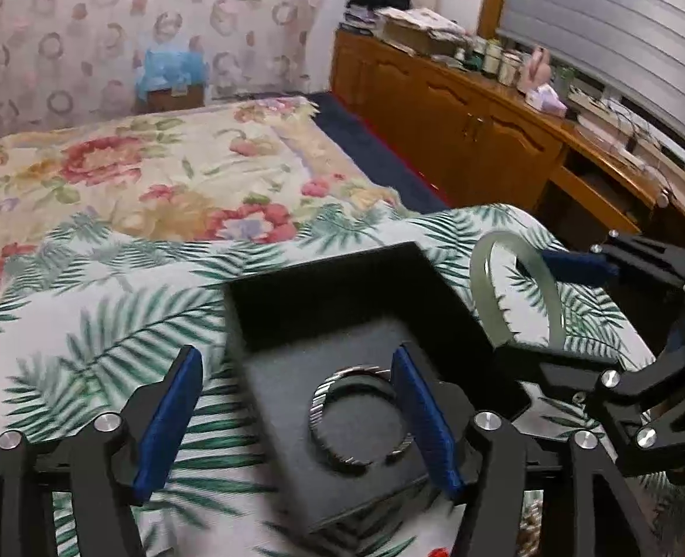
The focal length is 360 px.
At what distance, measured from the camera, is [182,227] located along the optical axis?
0.674 metres

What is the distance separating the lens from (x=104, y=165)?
2.648 ft

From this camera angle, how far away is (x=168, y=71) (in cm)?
146.1

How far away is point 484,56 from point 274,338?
184.3 cm

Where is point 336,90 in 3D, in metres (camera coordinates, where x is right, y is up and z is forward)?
(-0.016, 1.171, 2.046)

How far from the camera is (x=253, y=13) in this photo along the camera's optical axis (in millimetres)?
1512

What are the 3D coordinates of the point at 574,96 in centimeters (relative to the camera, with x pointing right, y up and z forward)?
(108.0, 78.3, 122.7)

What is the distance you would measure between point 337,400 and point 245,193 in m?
0.692

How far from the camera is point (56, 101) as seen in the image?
124.6cm

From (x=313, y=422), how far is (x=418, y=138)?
164.6cm

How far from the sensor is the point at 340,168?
970 millimetres

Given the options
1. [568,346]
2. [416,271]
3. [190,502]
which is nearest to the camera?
[190,502]

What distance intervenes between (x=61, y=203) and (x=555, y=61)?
201.8 cm

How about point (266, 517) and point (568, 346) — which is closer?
point (266, 517)

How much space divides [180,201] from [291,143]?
440 mm

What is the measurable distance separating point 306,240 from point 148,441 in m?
0.236

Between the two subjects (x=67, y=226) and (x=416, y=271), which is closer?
(x=416, y=271)

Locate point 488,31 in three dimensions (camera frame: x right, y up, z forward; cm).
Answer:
(82.0, 126.8, 146.8)

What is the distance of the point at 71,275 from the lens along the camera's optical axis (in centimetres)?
43.4

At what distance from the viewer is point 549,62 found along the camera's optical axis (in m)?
1.259

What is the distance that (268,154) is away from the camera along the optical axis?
0.963 meters

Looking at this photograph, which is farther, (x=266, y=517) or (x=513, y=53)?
(x=513, y=53)

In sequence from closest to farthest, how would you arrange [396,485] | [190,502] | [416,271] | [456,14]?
[190,502] → [396,485] → [416,271] → [456,14]
